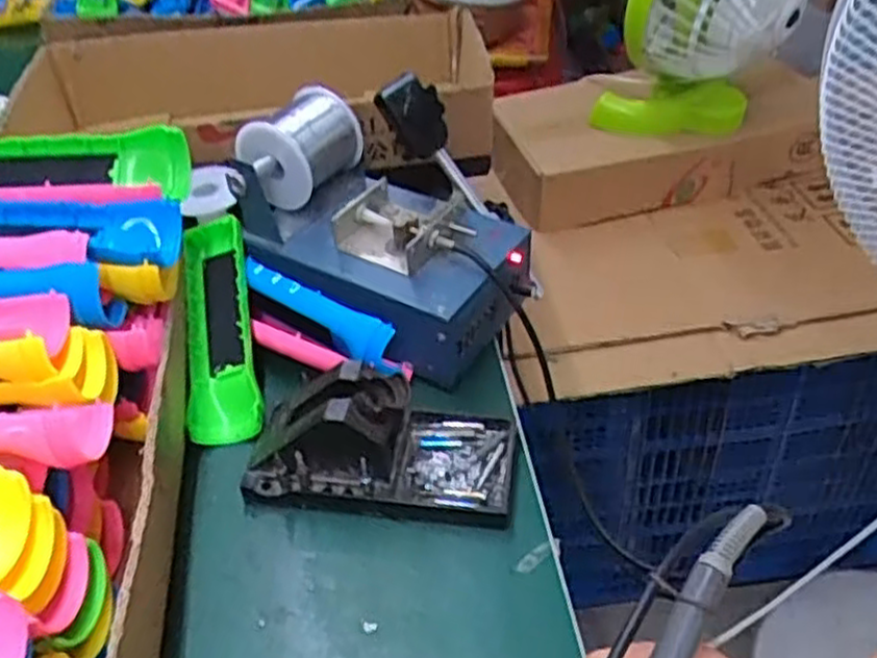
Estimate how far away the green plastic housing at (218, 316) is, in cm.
53.8
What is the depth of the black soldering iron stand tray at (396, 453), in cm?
47.7
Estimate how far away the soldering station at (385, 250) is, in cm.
56.8
